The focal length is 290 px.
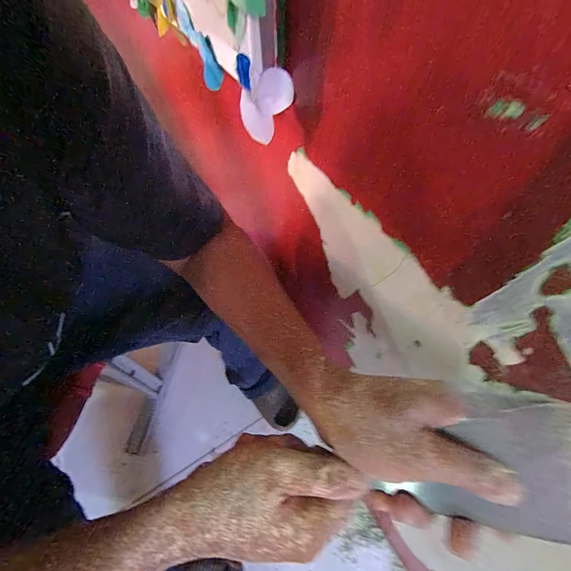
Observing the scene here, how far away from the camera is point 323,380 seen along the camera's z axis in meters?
0.192

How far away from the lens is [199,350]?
79.2cm

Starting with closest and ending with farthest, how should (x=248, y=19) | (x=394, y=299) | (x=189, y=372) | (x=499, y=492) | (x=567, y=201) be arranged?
1. (x=567, y=201)
2. (x=499, y=492)
3. (x=248, y=19)
4. (x=394, y=299)
5. (x=189, y=372)

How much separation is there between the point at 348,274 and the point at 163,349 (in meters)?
0.674

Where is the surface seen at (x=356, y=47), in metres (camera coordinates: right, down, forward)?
(0.088, -0.296, 0.358)

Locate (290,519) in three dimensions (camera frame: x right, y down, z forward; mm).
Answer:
(3, 136, 168)

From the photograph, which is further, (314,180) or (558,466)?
(314,180)

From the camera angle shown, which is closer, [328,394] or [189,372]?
[328,394]

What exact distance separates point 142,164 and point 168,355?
0.637m

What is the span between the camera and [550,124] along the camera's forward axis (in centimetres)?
10.6

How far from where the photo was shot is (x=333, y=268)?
305 mm

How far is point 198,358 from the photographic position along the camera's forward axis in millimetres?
791

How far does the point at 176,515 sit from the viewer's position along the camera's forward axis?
16.6 cm

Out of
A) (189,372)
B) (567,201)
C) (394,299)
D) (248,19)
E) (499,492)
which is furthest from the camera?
(189,372)

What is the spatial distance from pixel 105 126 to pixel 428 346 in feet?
1.041

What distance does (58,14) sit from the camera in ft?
0.573

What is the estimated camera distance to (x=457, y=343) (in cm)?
19.6

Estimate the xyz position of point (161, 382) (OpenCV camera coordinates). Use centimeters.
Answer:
(-32.9, 25.7, 76.5)

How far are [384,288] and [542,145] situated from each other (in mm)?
144

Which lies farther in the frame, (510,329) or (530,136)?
(510,329)

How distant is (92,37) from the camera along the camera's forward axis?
0.599 ft

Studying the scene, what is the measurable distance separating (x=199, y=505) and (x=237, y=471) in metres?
0.026

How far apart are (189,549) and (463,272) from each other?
22.2 cm
